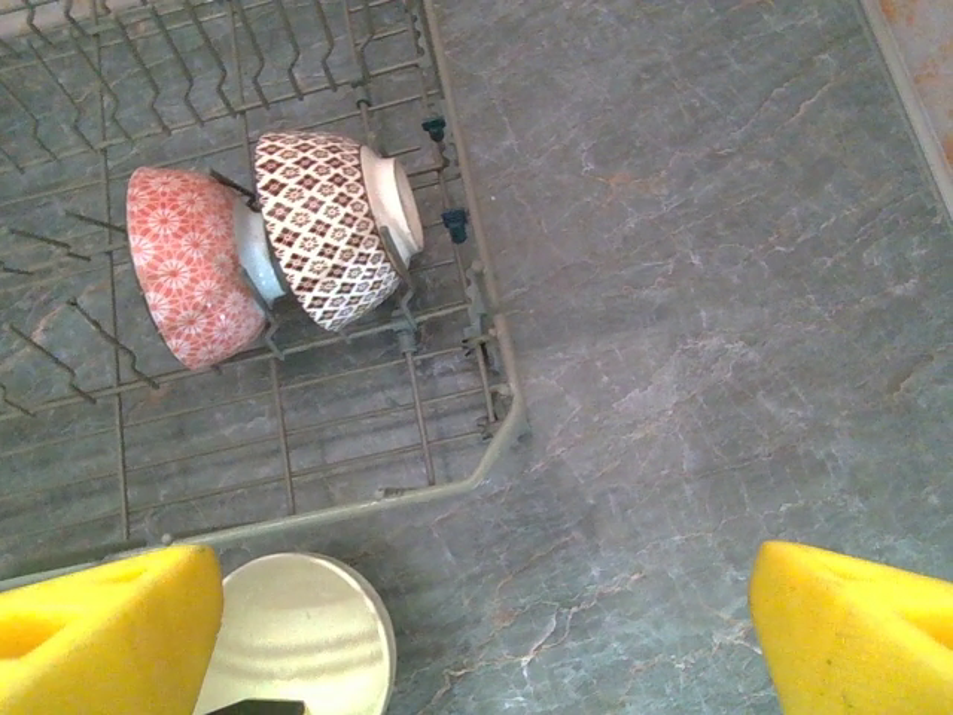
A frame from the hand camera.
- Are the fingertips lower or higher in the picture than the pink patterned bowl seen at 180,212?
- Lower.
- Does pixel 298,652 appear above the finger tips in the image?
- No.
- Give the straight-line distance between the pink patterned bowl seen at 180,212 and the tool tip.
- 270 mm.
